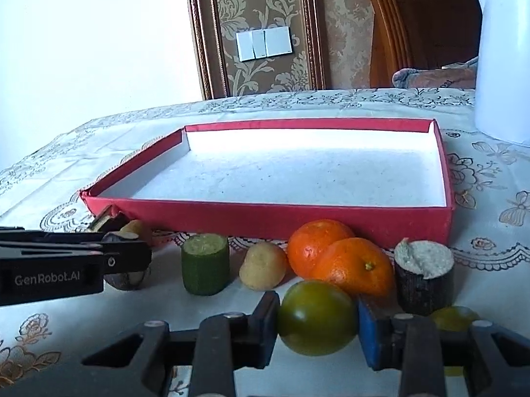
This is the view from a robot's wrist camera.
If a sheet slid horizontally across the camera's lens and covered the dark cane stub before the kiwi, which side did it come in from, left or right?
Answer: right
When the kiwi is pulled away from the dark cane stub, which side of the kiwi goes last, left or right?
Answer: right
